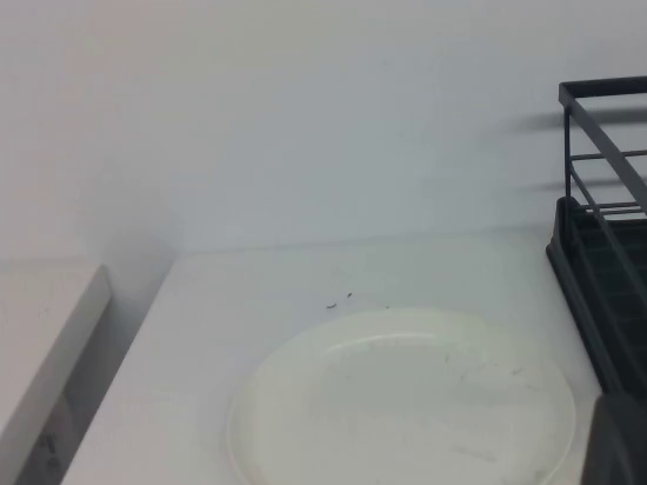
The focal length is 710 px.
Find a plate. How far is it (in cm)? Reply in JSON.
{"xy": [406, 424], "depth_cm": 40.5}
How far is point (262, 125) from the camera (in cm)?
54.6
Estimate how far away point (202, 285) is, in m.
0.564
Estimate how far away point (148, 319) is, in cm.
52.5
